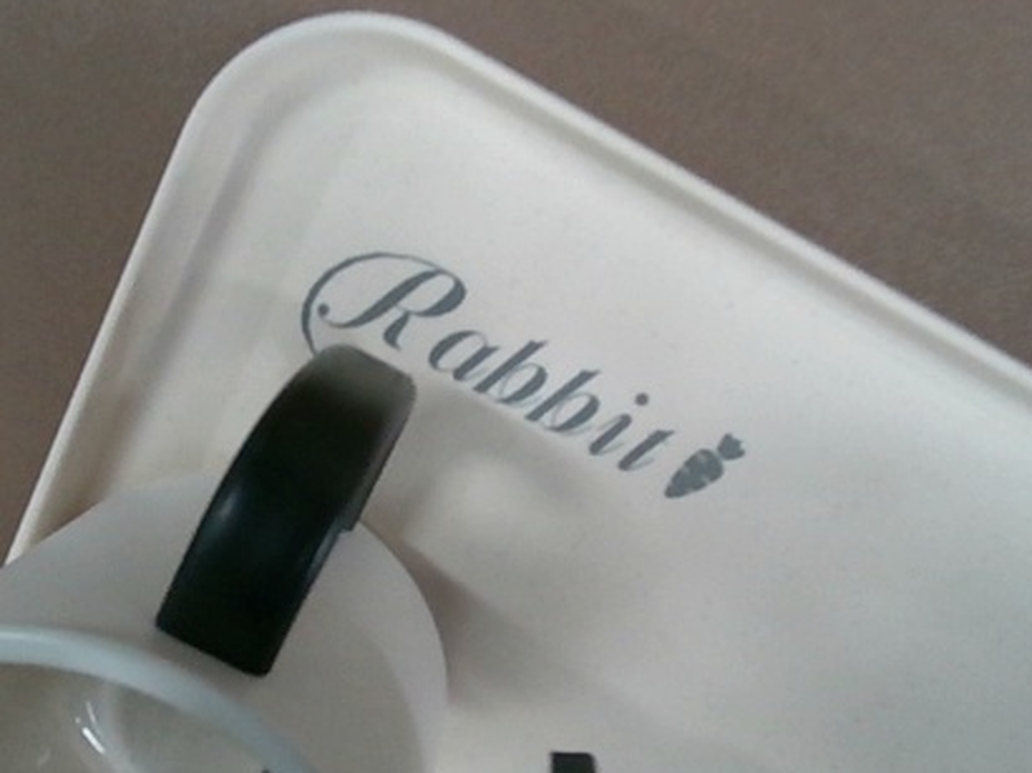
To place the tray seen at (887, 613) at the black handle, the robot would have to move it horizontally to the left in the image.
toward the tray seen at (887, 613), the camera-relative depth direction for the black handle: farther
